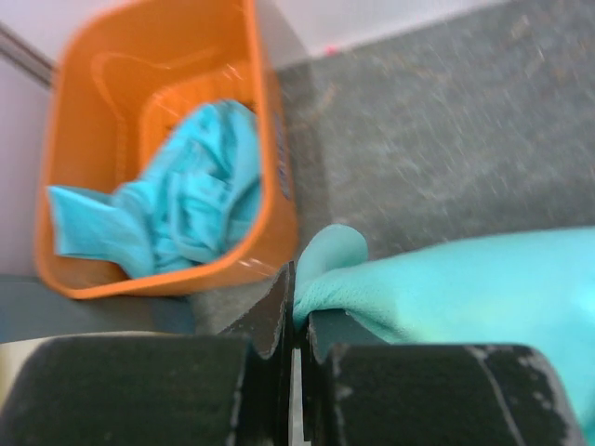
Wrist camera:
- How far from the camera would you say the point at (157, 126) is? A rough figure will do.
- roughly 59 cm
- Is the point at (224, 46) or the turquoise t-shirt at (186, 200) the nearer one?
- the turquoise t-shirt at (186, 200)
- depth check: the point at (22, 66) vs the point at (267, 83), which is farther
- the point at (22, 66)
